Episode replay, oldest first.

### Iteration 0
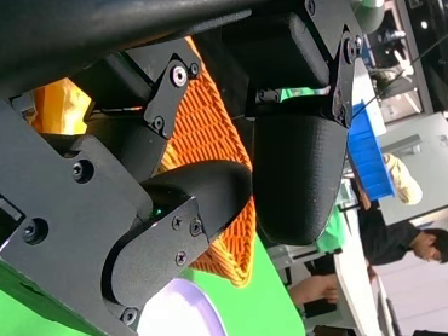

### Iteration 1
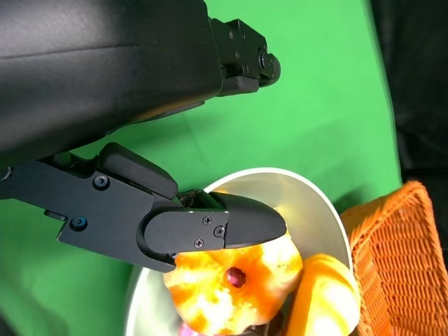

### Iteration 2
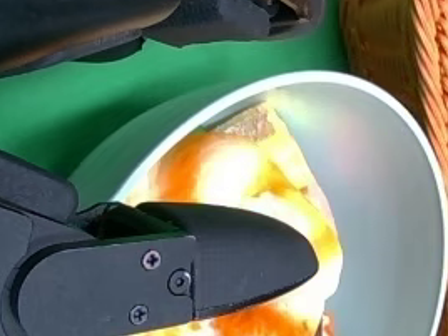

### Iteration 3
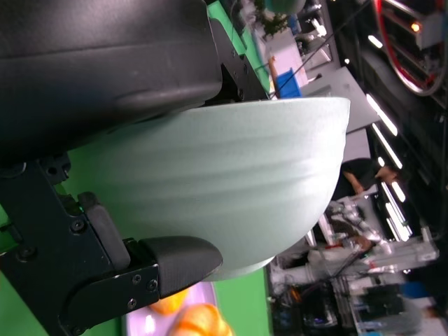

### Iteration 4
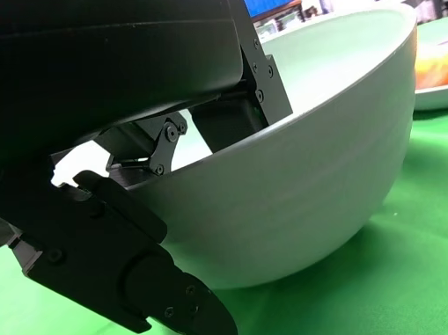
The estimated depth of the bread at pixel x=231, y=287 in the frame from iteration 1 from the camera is 204 mm.
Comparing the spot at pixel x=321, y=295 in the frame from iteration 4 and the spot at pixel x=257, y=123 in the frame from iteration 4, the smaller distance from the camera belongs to the spot at pixel x=257, y=123 in the frame from iteration 4.
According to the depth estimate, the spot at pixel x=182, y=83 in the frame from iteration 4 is 67 mm from the camera.
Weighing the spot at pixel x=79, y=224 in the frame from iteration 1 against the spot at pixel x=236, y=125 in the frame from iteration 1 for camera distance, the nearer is the spot at pixel x=79, y=224 in the frame from iteration 1.
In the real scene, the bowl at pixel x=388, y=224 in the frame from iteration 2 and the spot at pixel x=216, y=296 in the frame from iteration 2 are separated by 193 mm, point to point.
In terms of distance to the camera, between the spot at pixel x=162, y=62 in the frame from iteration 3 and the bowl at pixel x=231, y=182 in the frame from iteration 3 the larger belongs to the bowl at pixel x=231, y=182 in the frame from iteration 3.
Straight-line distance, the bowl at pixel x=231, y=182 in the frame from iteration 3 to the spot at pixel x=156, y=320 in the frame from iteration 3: 331 mm.
